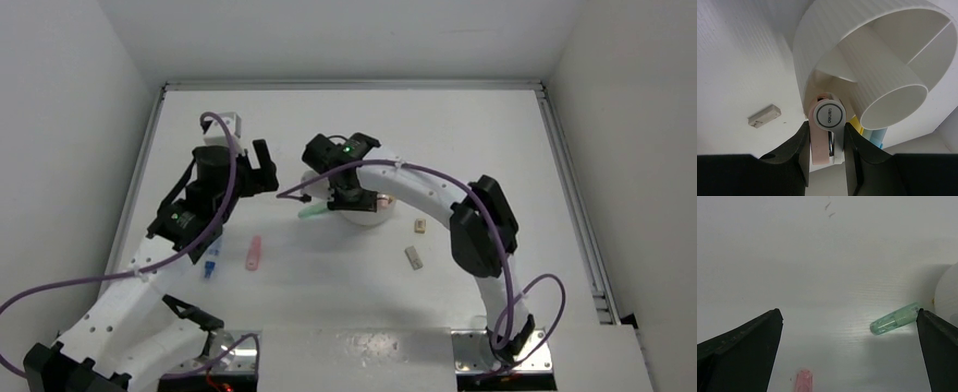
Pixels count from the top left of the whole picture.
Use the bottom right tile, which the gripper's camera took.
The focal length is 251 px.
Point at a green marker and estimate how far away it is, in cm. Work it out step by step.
Location: (895, 318)
Opposite edges: (870, 330), (918, 309)
Span in pixels = sqrt((918 - 870)**2 + (330 - 309)**2) = 52 px
Real span ~ 8.2 cm
Distance = focal length * real span / span in pixels = 251 * 8.2 / 52 = 39.6 cm
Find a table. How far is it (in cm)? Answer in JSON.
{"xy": [781, 226], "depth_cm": 39.4}
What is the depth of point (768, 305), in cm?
36.1
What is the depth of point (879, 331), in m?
0.374
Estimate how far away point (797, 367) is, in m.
0.348
